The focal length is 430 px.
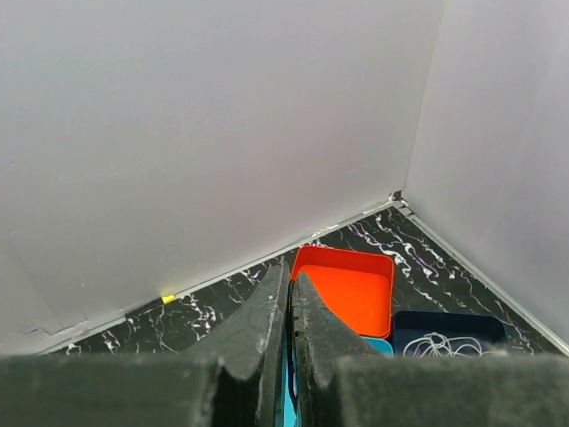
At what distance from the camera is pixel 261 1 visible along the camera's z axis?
2.032ft

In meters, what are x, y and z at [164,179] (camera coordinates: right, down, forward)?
(-0.194, -0.055, 0.707)

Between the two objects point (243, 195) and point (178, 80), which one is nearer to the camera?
point (178, 80)

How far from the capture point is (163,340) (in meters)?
0.76

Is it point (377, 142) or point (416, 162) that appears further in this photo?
point (416, 162)

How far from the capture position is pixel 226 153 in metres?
0.74

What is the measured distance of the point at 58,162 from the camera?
609 mm

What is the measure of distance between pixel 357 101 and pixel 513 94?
26.5 cm

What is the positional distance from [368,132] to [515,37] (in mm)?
306

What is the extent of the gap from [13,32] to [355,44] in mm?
499

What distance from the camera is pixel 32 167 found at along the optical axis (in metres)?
0.59

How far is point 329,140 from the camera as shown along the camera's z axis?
83.7 centimetres

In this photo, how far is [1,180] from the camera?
1.917 ft

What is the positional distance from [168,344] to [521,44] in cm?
75.6

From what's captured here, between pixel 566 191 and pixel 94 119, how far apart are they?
71.6cm

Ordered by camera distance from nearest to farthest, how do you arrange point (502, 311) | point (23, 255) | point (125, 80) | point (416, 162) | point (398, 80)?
point (125, 80), point (23, 255), point (502, 311), point (398, 80), point (416, 162)

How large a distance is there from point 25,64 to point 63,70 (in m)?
0.04

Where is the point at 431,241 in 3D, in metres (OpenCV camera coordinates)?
(0.318, 0.061, 0.922)

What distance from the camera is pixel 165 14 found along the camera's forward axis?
1.866ft

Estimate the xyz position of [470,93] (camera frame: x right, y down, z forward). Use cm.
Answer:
(33.7, -21.6, 77.3)

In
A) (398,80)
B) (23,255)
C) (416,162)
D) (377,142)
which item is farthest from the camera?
(416,162)

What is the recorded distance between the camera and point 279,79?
707 mm

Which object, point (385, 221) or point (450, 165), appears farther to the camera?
point (385, 221)
